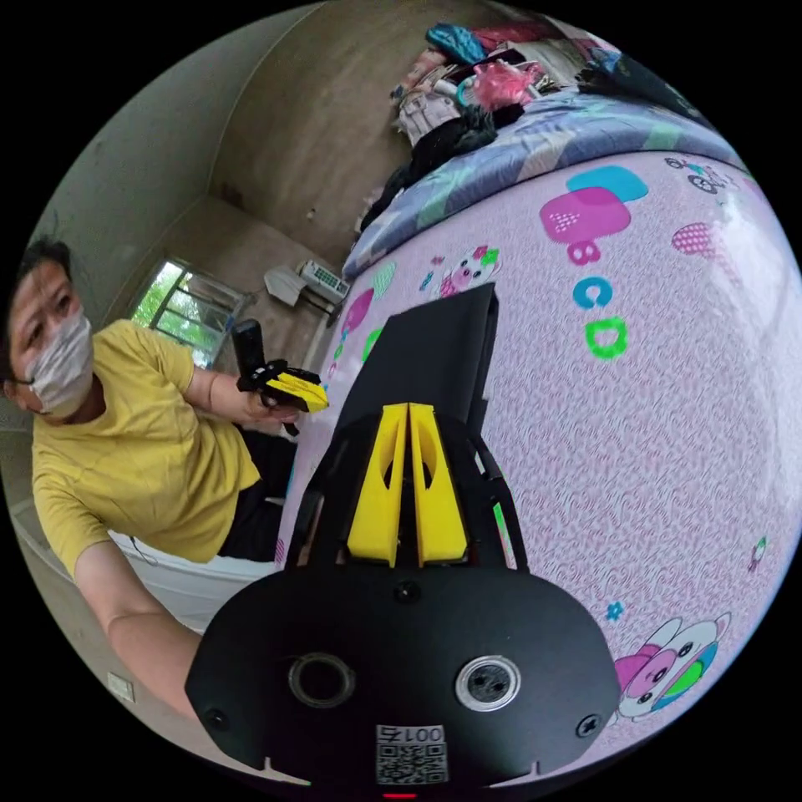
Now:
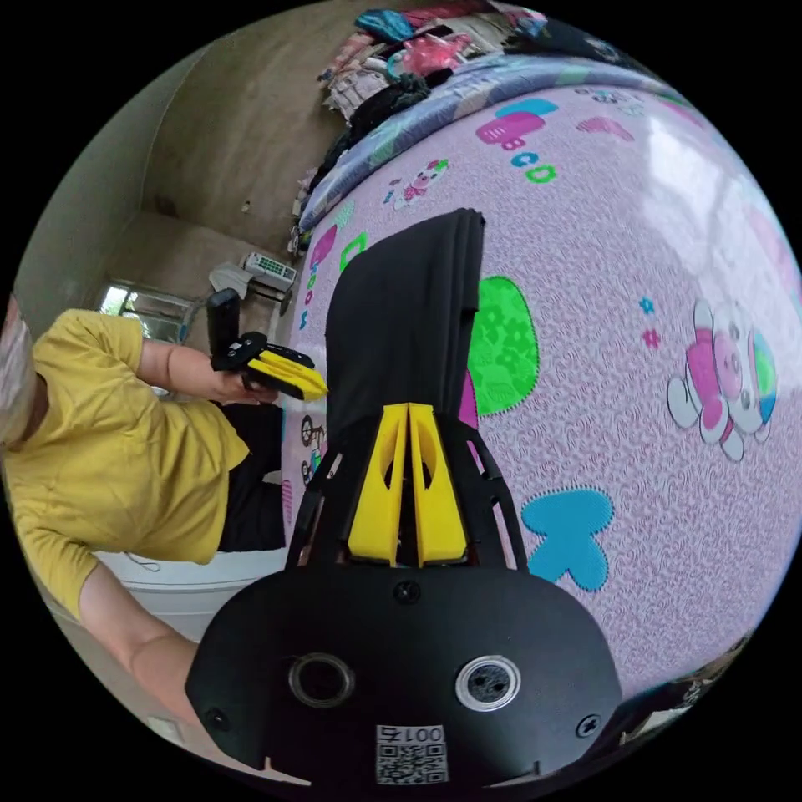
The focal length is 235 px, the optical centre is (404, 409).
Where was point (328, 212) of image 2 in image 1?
[371, 265]
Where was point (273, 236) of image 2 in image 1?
[334, 246]
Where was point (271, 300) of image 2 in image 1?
[320, 310]
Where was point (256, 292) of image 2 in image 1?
[308, 300]
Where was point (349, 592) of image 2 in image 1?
on the gripper
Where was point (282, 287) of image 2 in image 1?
[334, 300]
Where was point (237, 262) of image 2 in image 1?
[294, 268]
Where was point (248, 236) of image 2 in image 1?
[309, 243]
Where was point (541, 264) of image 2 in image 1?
[542, 509]
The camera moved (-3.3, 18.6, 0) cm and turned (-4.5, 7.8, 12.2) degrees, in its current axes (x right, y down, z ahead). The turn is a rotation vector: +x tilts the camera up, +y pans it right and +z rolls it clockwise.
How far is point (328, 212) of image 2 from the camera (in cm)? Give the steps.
Match in image 1: (371, 265)
Lens distortion: too large to triangulate
Estimated depth ≈ 59.0 cm
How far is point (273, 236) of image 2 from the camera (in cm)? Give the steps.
Match in image 1: (334, 246)
Lens distortion: too large to triangulate
Estimated depth ≈ 236.8 cm
